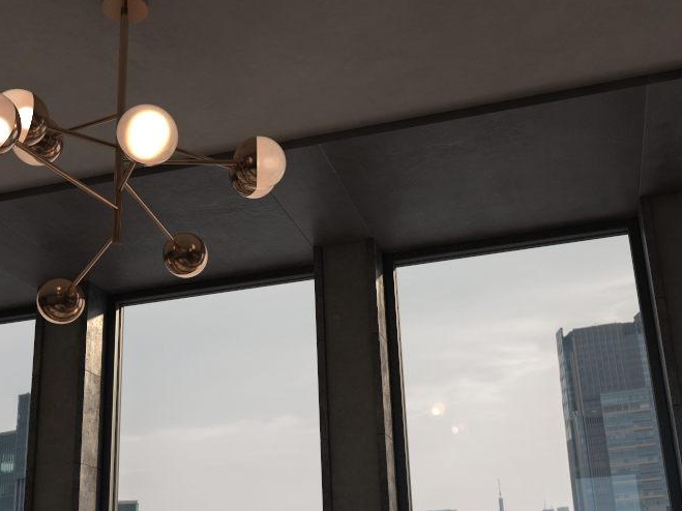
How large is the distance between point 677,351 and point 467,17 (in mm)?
2232

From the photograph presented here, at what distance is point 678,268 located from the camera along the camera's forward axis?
500 cm

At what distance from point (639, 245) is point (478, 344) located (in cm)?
109

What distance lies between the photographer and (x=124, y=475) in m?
5.71

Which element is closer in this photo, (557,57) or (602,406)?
(557,57)

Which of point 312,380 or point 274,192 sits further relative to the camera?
point 312,380

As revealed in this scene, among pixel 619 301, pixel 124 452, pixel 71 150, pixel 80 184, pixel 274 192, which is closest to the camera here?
pixel 80 184

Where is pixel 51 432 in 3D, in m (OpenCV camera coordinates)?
(-1.82, 1.11, 5.66)

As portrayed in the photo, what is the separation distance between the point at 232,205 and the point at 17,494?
252cm

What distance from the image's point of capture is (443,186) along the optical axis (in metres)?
4.97

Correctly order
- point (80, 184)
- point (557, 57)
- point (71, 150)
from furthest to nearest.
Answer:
point (71, 150) → point (557, 57) → point (80, 184)

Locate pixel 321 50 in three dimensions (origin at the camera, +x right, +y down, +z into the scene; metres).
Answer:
(-0.08, -0.85, 3.89)

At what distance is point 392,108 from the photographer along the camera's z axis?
4323mm

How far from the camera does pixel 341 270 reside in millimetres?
5542

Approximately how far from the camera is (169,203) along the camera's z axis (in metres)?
5.00

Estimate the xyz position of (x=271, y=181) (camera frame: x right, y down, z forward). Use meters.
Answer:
(-0.25, -0.26, 3.31)

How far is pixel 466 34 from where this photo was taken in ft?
12.6

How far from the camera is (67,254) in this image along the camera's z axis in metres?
5.57

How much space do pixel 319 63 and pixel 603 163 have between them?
1.71 meters

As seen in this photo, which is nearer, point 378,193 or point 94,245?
point 378,193

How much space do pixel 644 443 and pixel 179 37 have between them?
323 centimetres

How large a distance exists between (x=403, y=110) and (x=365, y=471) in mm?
2012

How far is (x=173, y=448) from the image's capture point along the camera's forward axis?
569 cm
